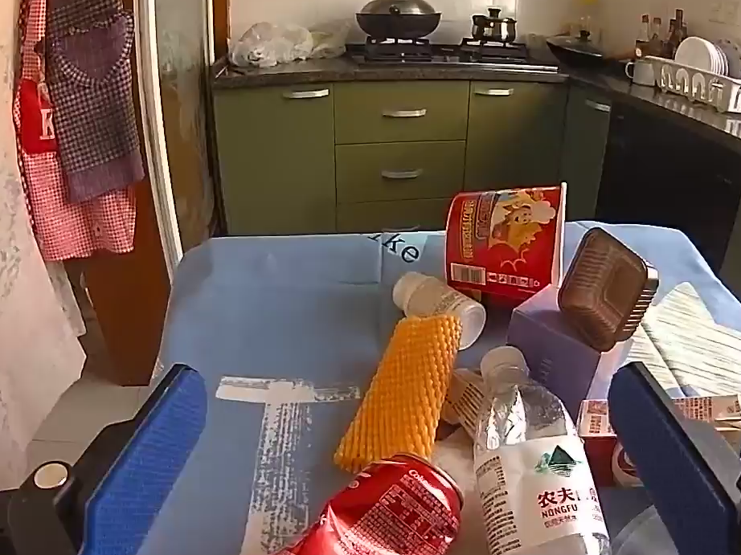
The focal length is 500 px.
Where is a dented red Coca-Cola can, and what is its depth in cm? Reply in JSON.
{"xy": [385, 530], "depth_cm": 22.2}
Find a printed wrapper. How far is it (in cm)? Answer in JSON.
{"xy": [501, 237], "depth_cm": 43.3}
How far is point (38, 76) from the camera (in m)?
0.809
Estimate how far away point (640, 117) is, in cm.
135.0
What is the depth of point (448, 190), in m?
1.815
